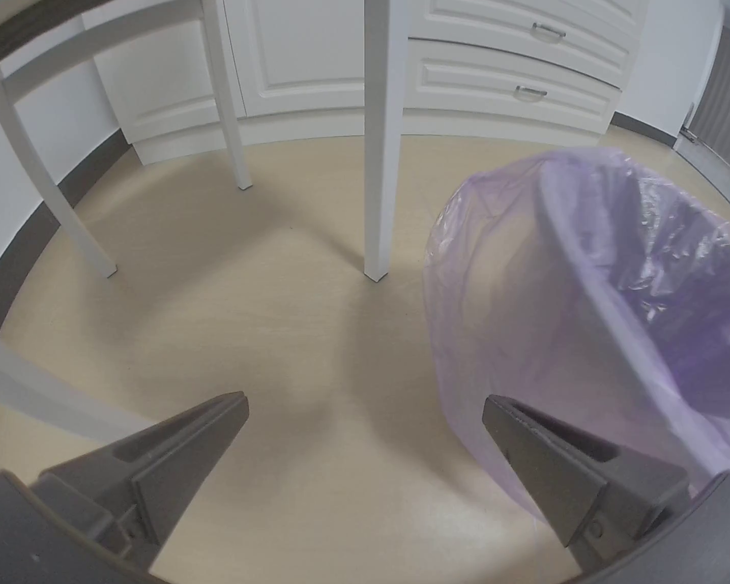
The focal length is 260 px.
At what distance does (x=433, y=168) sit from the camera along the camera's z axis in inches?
22.22

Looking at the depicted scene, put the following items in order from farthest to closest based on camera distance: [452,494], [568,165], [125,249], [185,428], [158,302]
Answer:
1. [125,249]
2. [158,302]
3. [452,494]
4. [568,165]
5. [185,428]

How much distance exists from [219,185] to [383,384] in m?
0.549

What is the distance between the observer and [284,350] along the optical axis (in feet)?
1.021

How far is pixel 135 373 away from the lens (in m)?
0.280

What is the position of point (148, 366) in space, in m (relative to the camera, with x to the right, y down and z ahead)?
(-0.289, 0.105, 0.288)

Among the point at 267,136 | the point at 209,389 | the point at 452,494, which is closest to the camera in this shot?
the point at 452,494

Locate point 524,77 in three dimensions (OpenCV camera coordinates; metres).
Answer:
(0.448, -0.584, 0.518)

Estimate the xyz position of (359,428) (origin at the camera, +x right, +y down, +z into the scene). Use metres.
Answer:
(-0.005, 0.143, 0.263)

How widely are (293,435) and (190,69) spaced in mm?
791

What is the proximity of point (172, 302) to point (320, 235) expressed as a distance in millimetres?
259

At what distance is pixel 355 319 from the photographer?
338 millimetres

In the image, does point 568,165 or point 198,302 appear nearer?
point 568,165

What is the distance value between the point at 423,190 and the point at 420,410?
1.362 ft

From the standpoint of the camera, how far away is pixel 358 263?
392mm

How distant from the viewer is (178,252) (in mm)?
406

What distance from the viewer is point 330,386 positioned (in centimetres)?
28.8

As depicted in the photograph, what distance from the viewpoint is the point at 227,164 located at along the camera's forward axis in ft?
1.922

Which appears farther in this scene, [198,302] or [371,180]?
[198,302]

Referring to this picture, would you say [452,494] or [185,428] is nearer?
[185,428]

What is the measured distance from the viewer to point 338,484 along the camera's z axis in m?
0.230

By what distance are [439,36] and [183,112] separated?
682mm

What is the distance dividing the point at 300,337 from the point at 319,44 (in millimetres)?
634
